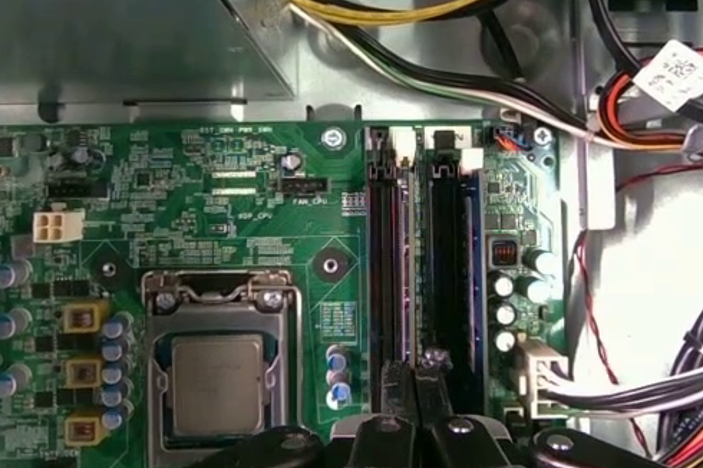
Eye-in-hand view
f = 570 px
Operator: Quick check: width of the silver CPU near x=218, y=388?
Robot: ~31 millimeters
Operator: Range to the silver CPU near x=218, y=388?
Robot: ~186 millimeters
